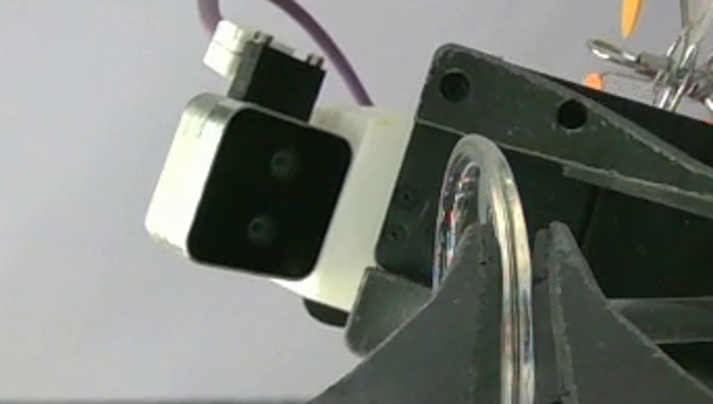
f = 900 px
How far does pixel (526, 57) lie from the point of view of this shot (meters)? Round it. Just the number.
0.84
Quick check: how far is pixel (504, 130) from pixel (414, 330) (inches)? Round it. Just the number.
5
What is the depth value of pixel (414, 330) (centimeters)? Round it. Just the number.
10
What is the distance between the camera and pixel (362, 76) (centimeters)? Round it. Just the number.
84
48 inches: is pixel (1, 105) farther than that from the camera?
no
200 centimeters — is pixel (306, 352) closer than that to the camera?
yes
